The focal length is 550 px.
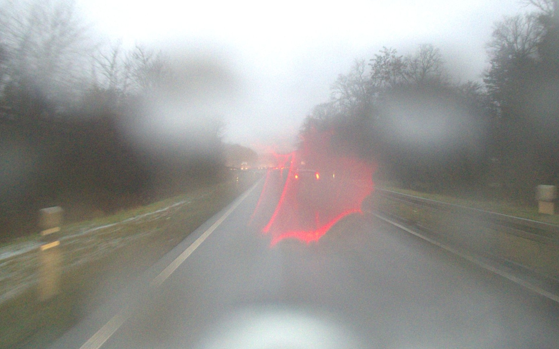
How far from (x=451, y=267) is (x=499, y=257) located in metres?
1.62

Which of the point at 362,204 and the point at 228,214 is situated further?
the point at 362,204

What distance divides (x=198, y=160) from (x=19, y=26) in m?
33.3

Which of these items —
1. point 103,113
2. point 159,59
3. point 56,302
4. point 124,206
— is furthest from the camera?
point 159,59

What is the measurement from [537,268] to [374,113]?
58952mm

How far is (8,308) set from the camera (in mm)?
6187

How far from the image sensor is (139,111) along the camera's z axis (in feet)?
122

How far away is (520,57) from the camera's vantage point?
97.6ft

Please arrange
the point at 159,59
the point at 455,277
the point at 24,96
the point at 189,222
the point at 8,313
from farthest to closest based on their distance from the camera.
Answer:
1. the point at 159,59
2. the point at 24,96
3. the point at 189,222
4. the point at 455,277
5. the point at 8,313

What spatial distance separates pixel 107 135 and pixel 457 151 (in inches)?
1054

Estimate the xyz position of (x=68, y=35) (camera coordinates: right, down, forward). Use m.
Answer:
(-8.07, -5.09, 21.28)

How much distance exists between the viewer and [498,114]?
47.6 metres

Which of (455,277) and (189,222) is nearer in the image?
(455,277)

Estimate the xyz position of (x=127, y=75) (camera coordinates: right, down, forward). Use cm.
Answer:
(-833, -516, 3048)

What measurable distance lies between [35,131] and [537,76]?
78.9 feet

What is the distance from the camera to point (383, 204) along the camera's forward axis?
22053mm

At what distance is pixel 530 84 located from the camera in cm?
3155

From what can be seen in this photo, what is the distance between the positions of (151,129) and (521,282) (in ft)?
105

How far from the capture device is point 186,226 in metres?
14.3

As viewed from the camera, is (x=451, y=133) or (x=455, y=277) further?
(x=451, y=133)

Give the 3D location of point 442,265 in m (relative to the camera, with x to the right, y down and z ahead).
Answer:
(2.62, 1.40, 8.90)

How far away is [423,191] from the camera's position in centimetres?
2567

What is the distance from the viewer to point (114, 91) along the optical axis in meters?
29.0
